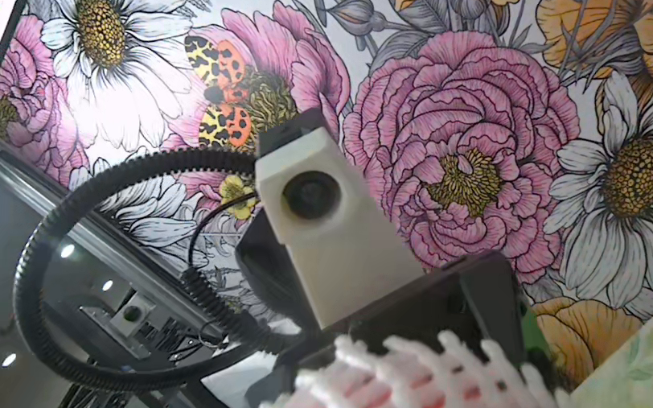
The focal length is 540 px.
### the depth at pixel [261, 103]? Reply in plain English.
I'd say 78.9 cm.

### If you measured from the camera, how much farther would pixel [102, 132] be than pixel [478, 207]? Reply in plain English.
Around 13.8 cm, I think.

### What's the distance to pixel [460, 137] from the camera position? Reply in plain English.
71.7 cm from the camera.

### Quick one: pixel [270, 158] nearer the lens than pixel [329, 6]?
Yep

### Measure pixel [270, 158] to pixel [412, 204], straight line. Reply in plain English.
It's about 56.9 cm.

